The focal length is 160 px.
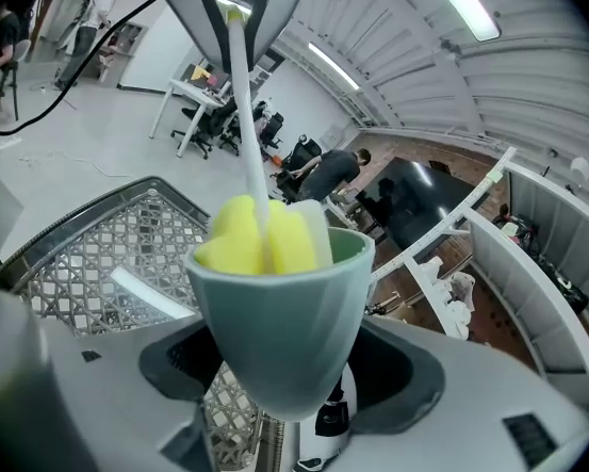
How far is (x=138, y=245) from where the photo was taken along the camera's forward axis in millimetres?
272

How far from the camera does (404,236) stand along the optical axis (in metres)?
1.072

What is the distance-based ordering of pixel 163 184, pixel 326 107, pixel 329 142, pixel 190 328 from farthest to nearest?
pixel 329 142 > pixel 326 107 > pixel 163 184 > pixel 190 328

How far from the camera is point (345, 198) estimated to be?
214.5 centimetres

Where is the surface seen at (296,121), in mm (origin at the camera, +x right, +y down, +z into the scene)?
(85, -3142, 3879)

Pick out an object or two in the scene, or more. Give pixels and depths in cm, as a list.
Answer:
- pale green cup [285, 325]: 5.6 cm

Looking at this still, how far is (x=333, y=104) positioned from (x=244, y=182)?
353.3cm

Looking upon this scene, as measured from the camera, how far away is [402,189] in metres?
1.305

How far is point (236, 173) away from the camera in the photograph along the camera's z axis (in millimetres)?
2382

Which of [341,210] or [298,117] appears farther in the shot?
[298,117]

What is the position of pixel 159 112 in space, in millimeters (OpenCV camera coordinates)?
(-1549, -1438, 1216)

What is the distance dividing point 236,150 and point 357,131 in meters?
3.423

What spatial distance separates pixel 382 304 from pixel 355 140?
4649mm

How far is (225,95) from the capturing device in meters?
2.046

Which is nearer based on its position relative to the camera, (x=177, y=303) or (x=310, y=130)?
(x=177, y=303)

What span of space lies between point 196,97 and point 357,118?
3.992m

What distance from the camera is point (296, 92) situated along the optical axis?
3408 millimetres

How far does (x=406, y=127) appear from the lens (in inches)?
95.59
